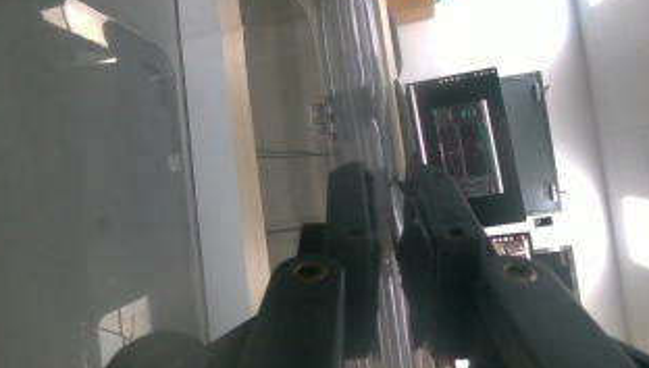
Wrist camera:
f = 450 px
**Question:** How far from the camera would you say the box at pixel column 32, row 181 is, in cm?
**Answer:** 18.9

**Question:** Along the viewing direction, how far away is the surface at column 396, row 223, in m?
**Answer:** 0.093

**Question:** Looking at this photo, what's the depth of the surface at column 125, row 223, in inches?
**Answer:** 9.4

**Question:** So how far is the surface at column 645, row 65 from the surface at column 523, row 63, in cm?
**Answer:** 100.2

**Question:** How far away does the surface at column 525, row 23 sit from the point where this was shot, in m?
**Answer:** 3.971

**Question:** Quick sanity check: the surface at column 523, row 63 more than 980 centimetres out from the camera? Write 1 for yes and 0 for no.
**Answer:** 0

